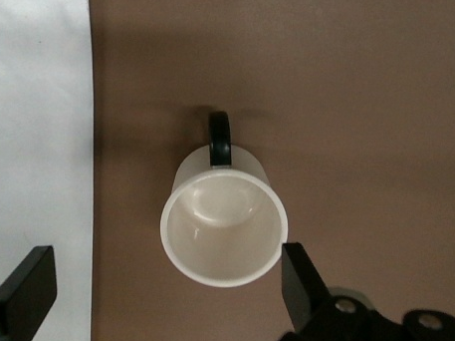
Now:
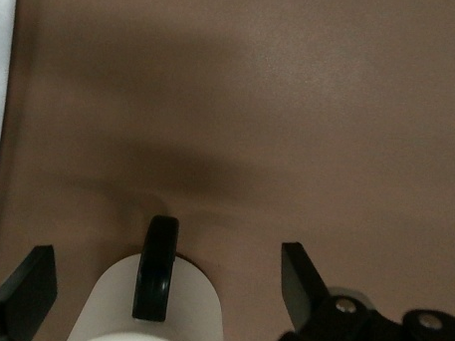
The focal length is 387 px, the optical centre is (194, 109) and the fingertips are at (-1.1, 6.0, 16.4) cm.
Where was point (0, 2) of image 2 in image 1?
out of view
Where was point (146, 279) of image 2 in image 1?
[215, 143]
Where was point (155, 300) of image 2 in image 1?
[224, 153]
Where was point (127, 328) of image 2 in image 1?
[210, 169]
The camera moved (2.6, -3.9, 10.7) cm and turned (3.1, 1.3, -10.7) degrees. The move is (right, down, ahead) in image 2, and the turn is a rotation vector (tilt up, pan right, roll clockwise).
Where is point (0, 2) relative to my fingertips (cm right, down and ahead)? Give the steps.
Same point in image 1: out of view, so can't triangulate
Estimated depth ≈ 22.6 cm
Right of the camera ≈ -11.5 cm
Down from the camera ≈ -6.3 cm
Offset = (right, down, depth) - fingertips = (-11.5, -6.3, 22.6) - (-1.1, 6.0, 16.4) = (-10.4, -12.3, 6.2) cm
Would the fingertips close on that exact spot? no
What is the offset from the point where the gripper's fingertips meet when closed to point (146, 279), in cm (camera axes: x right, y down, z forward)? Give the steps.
Same point in image 1: (215, 143)
Lens distortion: small
Without the rotation = (215, 143) rotated by (-3.1, -1.3, 10.7) degrees = (198, 167)
Disparity in y = 167 - 279 = -112 px
Pixels from centre = 167 - 109 = 58 px
Depth = (focal length * move down - pixels from centre * move ahead) / disparity = (387 * (-3.9) - 58 * 10.7) / (-112) = (-1509.3 - 620.6) / (-112) = -2129.9 / (-112) = 19.0 cm
Right of the camera = (x - centre x) * depth / focal length = (146 - 194) * 19.0 / 387 = -2.4 cm
Down from the camera = (y - centre y) * depth / focal length = (279 - 109) * 19.0 / 387 = 8.3 cm
Offset = (right, down, depth) - fingertips = (-2.4, 8.3, 19.0) - (-1.1, 6.0, 16.4) = (-1.3, 2.3, 2.6) cm
Would the fingertips close on that exact spot? no
